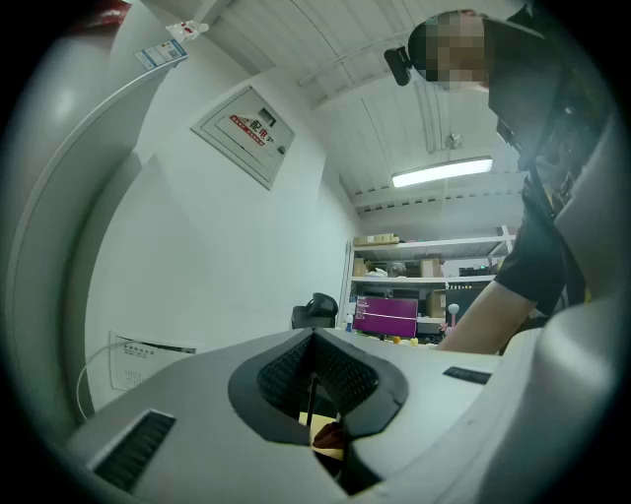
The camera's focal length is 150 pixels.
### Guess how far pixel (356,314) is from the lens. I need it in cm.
144.9 cm

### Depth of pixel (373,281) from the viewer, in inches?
71.0 in

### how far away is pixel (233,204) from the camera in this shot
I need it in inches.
22.8 in

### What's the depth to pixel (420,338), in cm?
143.2 cm

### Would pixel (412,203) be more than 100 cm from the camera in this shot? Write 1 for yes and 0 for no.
1

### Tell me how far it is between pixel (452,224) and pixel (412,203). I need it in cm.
79.8 cm

